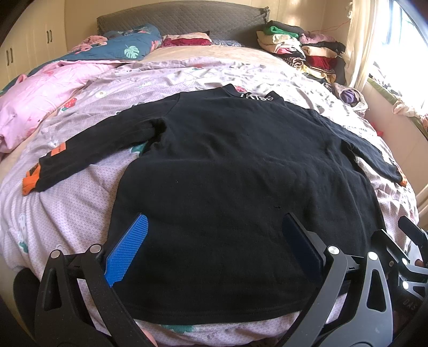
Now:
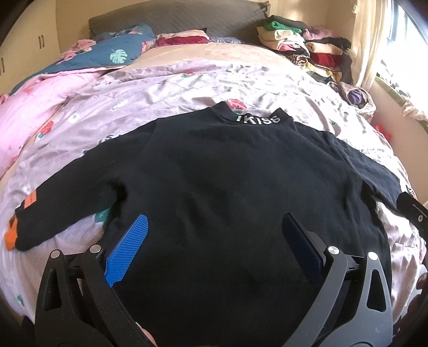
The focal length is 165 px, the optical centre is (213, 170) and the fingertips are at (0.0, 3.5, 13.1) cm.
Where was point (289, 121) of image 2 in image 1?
[280, 100]
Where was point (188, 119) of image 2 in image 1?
[205, 93]
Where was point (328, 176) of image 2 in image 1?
[312, 135]
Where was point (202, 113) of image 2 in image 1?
[215, 90]
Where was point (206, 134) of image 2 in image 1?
[218, 102]
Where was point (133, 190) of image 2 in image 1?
[169, 128]
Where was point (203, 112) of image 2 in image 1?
[215, 90]
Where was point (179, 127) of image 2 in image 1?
[198, 97]
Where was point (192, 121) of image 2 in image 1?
[208, 95]
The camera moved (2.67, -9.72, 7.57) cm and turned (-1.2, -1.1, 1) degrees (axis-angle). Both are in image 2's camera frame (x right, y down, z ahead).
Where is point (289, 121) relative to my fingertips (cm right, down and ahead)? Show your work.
Same point in image 1: (280, 100)
Lens distortion: too large to triangulate
Estimated depth ≈ 30.0 cm
Right of the camera ≈ 15.4 cm
Down from the camera ≈ -9.9 cm
Offset = (right, down, depth) - fingertips = (15.4, -9.9, 30.0) - (0.0, 3.5, 13.1) = (15.4, -13.4, 16.9) cm
Between the fingers? no
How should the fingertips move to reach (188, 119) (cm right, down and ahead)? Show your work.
Same point in image 1: (205, 93)
Lens distortion: too large to triangulate
Estimated depth ≈ 28.0 cm
Right of the camera ≈ -4.3 cm
Down from the camera ≈ -9.0 cm
Offset = (right, down, depth) - fingertips = (-4.3, -9.0, 28.0) - (0.0, 3.5, 13.1) = (-4.3, -12.5, 14.9) cm
Between the fingers? no
